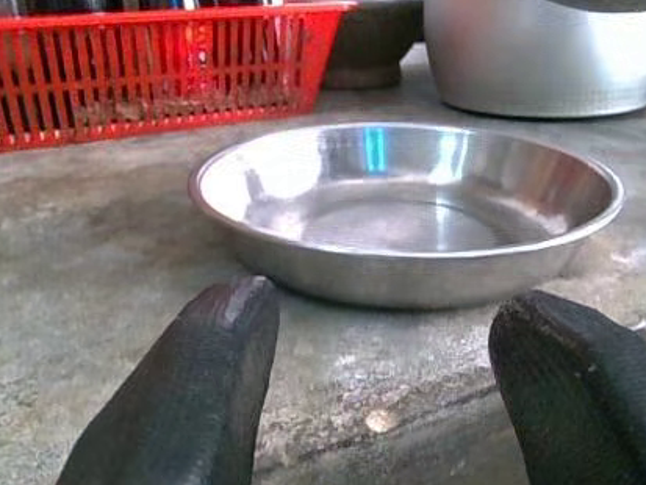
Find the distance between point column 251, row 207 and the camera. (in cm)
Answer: about 27.8 cm
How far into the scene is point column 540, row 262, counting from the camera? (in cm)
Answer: about 19.9 cm
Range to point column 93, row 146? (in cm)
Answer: about 42.0 cm
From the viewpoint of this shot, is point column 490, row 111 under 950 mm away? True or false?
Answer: true
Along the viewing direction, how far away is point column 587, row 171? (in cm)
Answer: about 25.6 cm
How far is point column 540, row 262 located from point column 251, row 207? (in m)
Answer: about 0.130 m
